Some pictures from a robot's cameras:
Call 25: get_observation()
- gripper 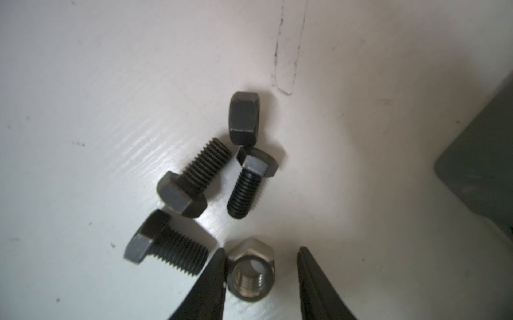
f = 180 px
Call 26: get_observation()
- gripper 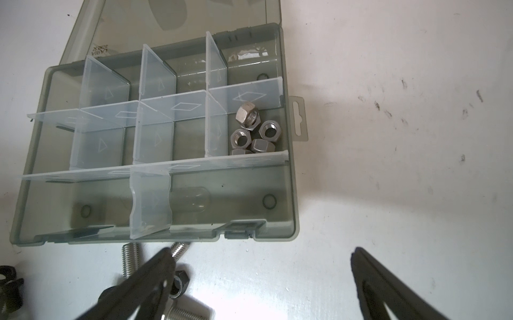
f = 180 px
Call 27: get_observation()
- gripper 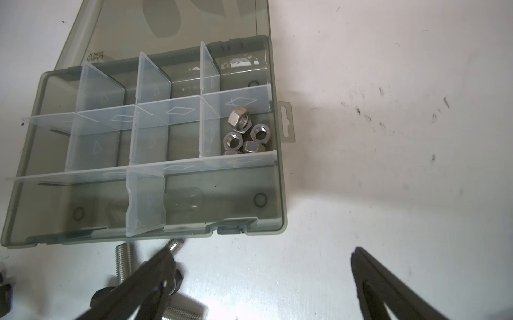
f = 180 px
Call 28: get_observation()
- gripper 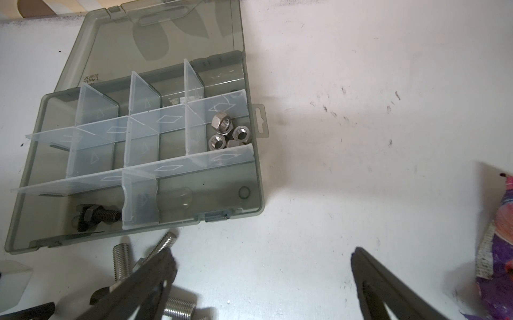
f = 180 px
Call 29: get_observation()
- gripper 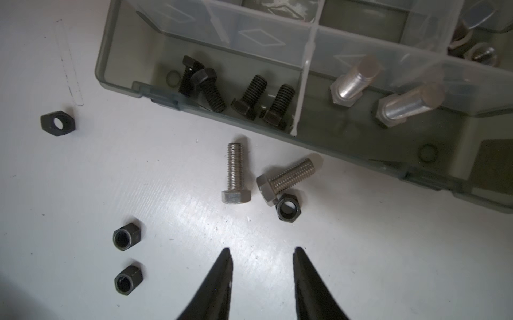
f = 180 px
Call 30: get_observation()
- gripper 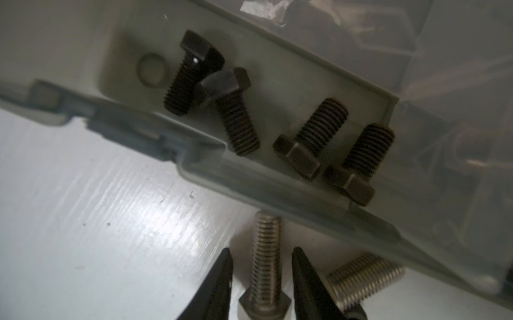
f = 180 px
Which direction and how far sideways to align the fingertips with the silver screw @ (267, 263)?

right by 0.003 metres

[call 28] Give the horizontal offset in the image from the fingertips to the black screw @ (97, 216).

left by 0.216 metres

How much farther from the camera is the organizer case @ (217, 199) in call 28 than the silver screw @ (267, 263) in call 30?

0.146 metres

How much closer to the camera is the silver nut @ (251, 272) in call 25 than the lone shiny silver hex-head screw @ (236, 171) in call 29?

0.060 metres

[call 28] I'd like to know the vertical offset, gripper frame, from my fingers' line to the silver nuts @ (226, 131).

up by 0.009 metres

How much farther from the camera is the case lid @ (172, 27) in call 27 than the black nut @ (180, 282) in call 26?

0.102 metres

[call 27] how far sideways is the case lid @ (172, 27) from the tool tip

left by 0.144 metres

